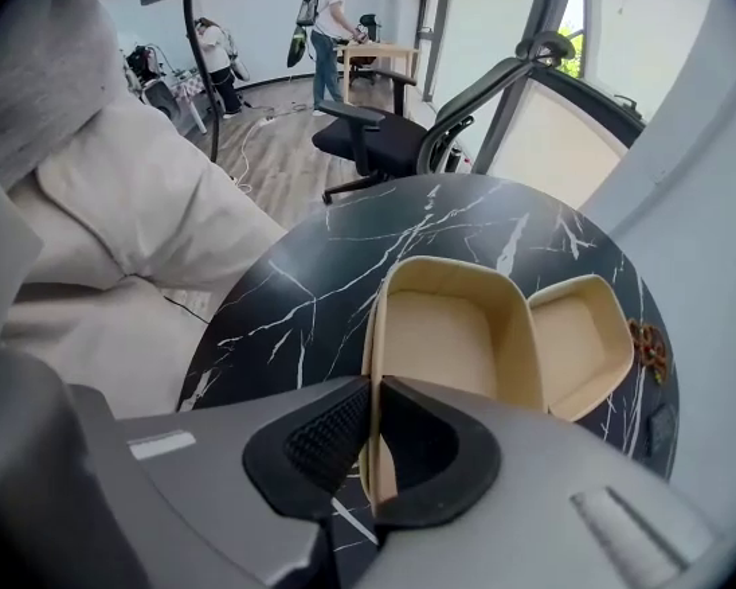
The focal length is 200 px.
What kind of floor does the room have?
The room has a greyish wood-look plank floor.
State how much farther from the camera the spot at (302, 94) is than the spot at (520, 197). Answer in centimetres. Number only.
190.6
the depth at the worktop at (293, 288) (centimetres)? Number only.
20.1
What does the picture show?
A gripper holds the edge of a beige open container beside another one on a round black table, with an office chair and two people in the room behind.
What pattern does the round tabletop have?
White marble-like veins on black
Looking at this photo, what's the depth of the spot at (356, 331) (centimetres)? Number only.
18.5
